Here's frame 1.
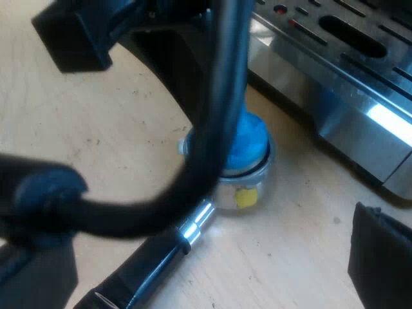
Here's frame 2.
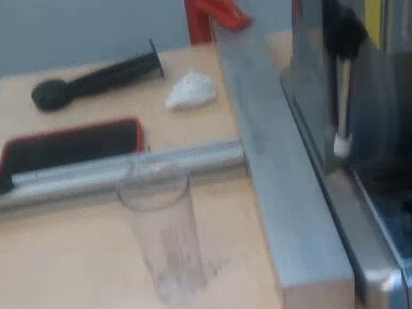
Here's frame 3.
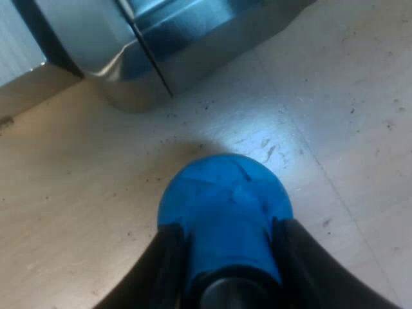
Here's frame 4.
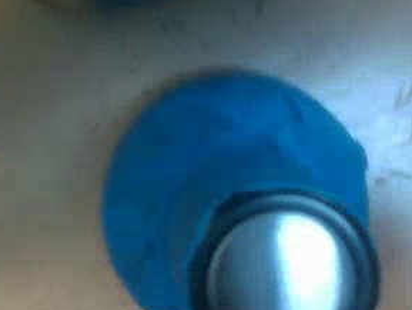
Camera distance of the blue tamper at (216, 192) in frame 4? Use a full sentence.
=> The blue tamper at (216, 192) in frame 4 has a depth from the camera of 11.1 centimetres.
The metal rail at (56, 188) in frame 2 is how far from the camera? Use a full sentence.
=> The z-distance from the camera to the metal rail at (56, 188) in frame 2 is 60.1 centimetres.
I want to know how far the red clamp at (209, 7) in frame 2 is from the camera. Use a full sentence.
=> Along the camera's viewing axis, the red clamp at (209, 7) in frame 2 is 81.0 centimetres out.
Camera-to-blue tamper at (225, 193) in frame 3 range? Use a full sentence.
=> The blue tamper at (225, 193) in frame 3 is at a depth of 11.8 centimetres.
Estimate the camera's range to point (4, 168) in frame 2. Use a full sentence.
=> Point (4, 168) in frame 2 is at a depth of 64.8 centimetres.
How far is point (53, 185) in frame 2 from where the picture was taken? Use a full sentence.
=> In camera coordinates, point (53, 185) in frame 2 has a depth of 60.3 centimetres.
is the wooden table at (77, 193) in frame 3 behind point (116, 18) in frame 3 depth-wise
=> Yes
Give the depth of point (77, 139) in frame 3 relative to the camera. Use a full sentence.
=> The range from the camera to point (77, 139) in frame 3 is 17.5 centimetres.
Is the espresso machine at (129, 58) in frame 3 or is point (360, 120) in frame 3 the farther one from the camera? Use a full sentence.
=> In terms of distance to the camera, between the espresso machine at (129, 58) in frame 3 and point (360, 120) in frame 3 the larger belongs to point (360, 120) in frame 3.
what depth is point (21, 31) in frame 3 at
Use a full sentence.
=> From the lens, point (21, 31) in frame 3 is about 12.1 centimetres away.
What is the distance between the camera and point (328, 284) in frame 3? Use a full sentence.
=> Point (328, 284) in frame 3 has a depth from the camera of 8.2 centimetres.
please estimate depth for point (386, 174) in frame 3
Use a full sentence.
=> The camera sees point (386, 174) in frame 3 at a depth of 19.3 centimetres.
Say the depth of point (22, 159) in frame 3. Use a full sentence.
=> The distance from the camera to point (22, 159) in frame 3 is 17.4 centimetres.
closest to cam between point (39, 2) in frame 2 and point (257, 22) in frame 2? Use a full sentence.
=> Of point (257, 22) in frame 2 and point (39, 2) in frame 2, the one nearer the lens is point (257, 22) in frame 2.
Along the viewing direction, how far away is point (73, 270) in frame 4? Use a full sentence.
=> The distance from the camera to point (73, 270) in frame 4 comes out to 16.8 centimetres.
